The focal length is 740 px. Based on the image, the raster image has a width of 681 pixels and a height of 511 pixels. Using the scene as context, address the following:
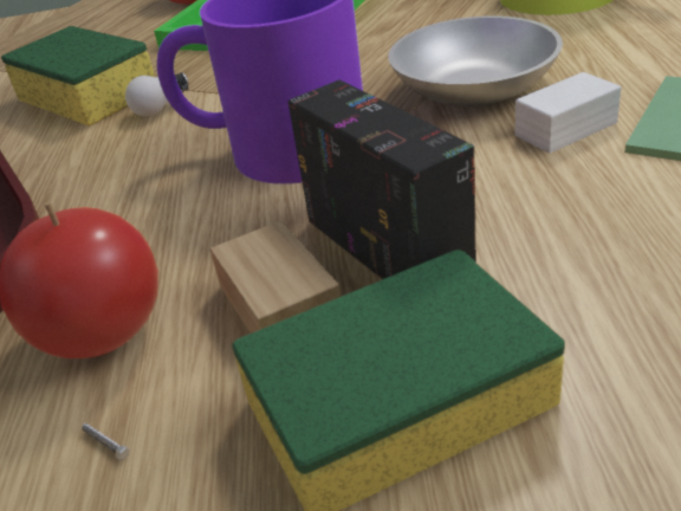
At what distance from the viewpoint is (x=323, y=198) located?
0.348 m

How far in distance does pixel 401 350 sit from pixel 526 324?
0.044m

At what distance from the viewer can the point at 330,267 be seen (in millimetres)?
344

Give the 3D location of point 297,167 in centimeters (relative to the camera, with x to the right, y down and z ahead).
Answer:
(-2.4, -4.8, 40.3)

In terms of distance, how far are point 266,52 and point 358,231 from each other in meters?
0.105

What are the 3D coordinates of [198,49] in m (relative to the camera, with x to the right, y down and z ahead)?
(-0.115, -0.167, 0.592)

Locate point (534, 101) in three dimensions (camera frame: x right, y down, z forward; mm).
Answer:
(104, -82, 402)

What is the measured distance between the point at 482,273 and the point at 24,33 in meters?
0.589

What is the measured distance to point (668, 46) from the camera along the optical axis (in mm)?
486

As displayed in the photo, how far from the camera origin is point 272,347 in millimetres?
261

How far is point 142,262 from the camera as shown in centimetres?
29.8

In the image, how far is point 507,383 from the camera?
0.245 m

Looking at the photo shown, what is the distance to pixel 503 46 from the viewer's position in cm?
48.8

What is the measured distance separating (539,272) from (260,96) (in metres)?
0.165

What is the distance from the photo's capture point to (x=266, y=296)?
0.974 feet

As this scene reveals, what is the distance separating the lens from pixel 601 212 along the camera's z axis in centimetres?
35.4
